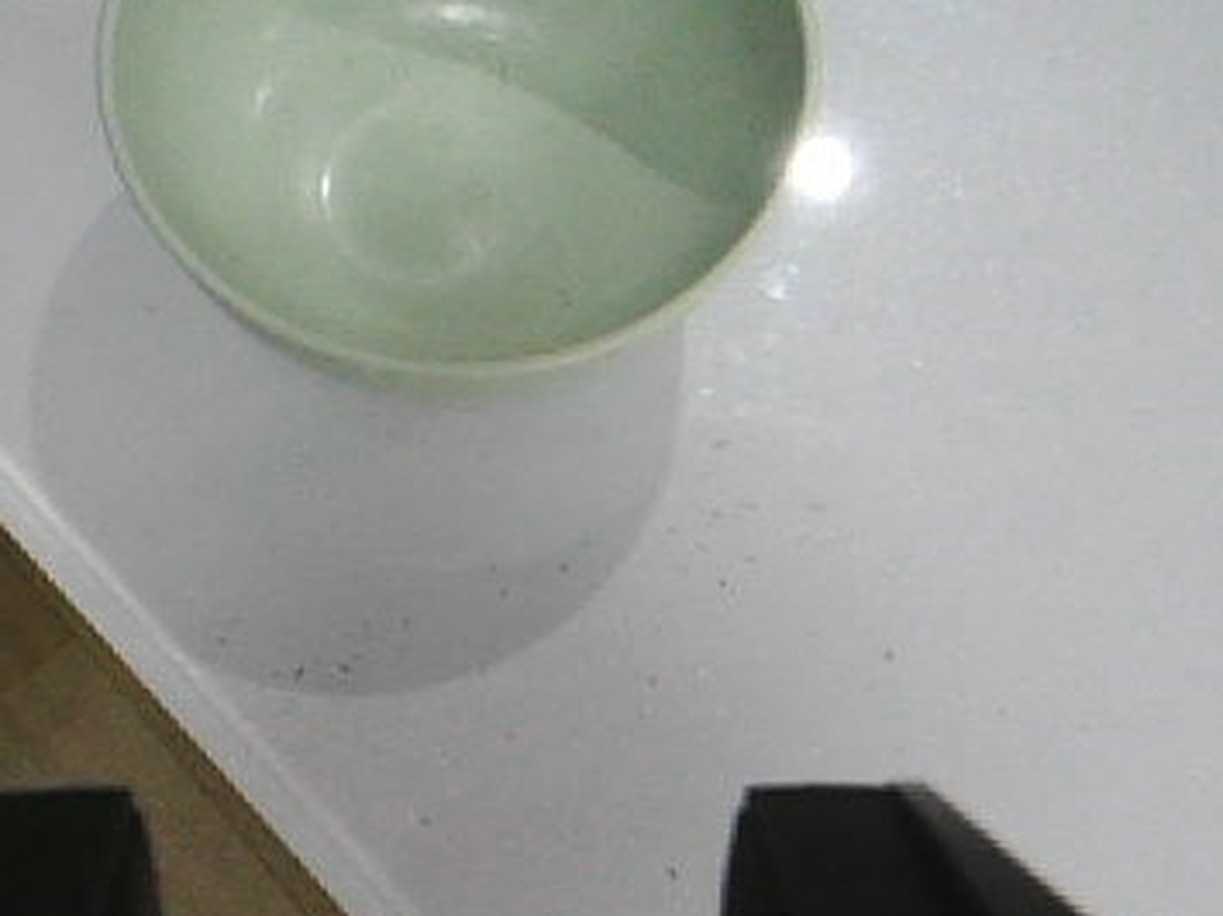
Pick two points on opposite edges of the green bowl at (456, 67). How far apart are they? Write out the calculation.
Actual size ≈ 12.8 cm
Edges: (105, 70), (804, 70)
Size in the image = 804 − 105 = 699 px
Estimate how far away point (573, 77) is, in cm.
36.1
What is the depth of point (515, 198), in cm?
36.0
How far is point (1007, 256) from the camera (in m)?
0.372
